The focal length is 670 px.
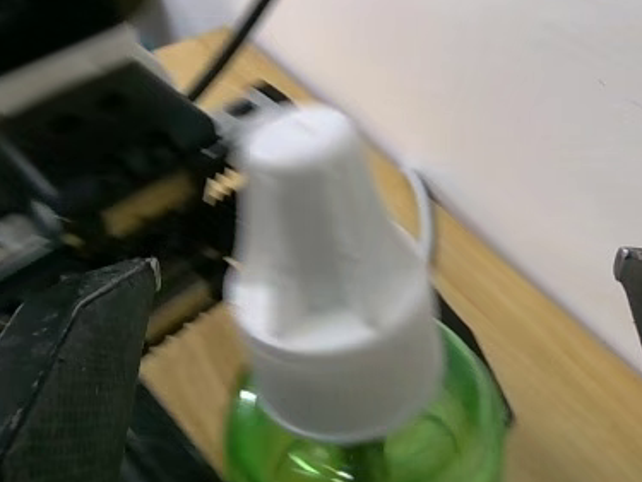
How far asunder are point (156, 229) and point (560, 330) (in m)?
0.265

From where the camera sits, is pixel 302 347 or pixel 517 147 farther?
pixel 517 147

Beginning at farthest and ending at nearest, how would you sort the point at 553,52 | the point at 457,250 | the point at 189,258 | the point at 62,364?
the point at 457,250 → the point at 553,52 → the point at 189,258 → the point at 62,364

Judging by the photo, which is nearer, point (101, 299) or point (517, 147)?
point (101, 299)

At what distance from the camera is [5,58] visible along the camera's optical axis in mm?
112

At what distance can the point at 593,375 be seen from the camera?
0.324m

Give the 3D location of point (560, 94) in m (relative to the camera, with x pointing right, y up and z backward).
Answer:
(0.112, 0.069, -0.307)

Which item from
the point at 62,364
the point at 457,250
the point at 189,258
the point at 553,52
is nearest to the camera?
the point at 62,364

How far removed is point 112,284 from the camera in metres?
0.090

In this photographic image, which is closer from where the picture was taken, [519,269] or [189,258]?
[189,258]

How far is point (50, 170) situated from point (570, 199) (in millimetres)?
281

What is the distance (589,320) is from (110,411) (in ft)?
1.021

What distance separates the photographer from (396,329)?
0.305 ft

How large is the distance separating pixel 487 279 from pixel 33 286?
0.286m

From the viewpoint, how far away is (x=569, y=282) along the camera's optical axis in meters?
0.362

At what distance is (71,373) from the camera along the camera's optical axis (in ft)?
0.241

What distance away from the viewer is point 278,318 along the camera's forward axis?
112mm

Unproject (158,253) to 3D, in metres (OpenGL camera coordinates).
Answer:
(-0.034, -0.003, -0.143)

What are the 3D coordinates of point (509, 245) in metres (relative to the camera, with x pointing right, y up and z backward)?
(0.110, -0.002, -0.389)

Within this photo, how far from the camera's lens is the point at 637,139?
27.7 cm

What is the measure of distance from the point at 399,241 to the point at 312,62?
0.450 metres

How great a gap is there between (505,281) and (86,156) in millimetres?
287

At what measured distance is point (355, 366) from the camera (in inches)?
3.72
